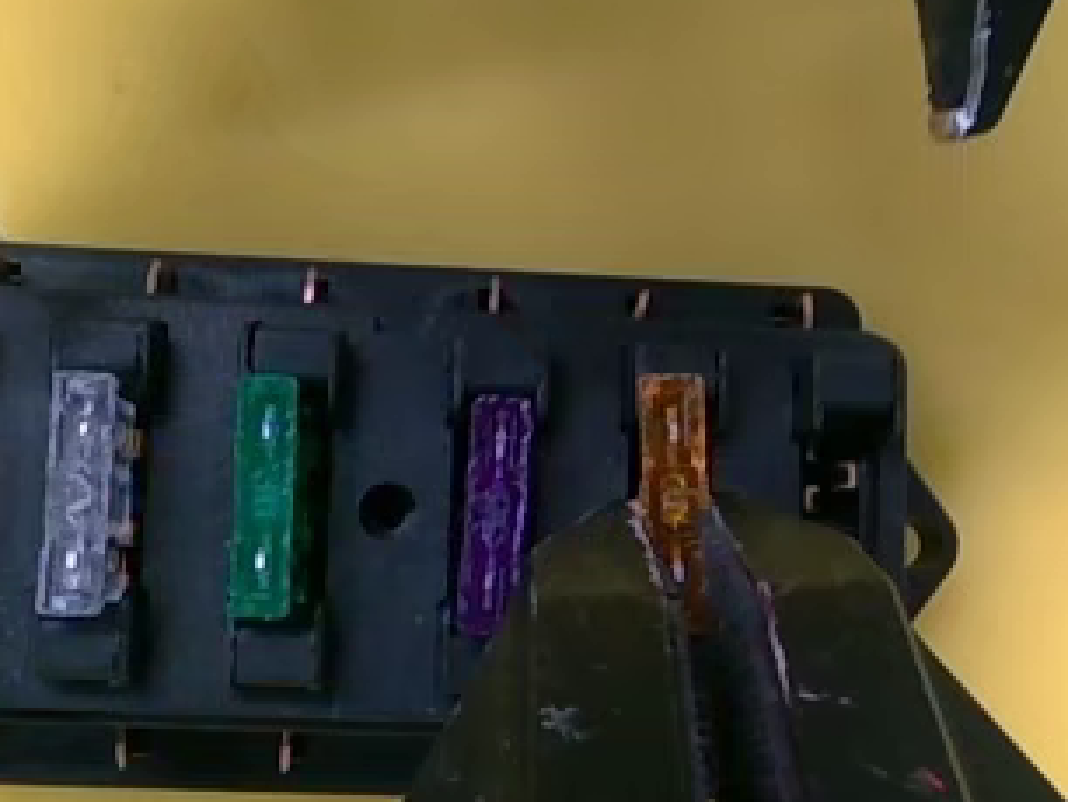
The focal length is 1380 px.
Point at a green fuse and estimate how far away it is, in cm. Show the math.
Position in the image: (277, 427)
Edge pixels: (269, 620), (280, 376)
Size in pixels = sqrt((280 - 269)**2 + (620 - 376)**2) = 244 px
Actual size ~ 2.1 cm
Distance = focal length * actual size / size in pixels = 1380 * 2.1 / 244 = 11.9 cm
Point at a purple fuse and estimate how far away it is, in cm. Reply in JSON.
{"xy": [500, 420], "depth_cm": 12.1}
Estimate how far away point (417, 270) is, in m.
0.129
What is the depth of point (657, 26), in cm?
14.8
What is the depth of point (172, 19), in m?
0.144
